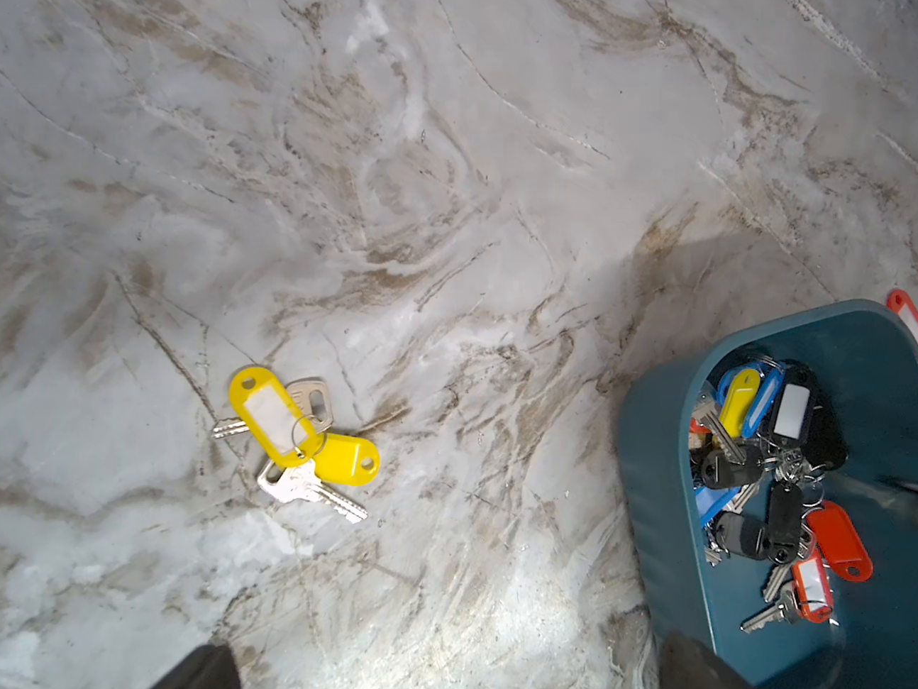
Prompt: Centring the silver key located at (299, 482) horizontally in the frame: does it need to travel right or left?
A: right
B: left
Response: A

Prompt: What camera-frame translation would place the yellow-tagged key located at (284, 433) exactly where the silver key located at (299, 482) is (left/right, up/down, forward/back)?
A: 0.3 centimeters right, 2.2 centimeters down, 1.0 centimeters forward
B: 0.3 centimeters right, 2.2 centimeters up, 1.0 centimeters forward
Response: A

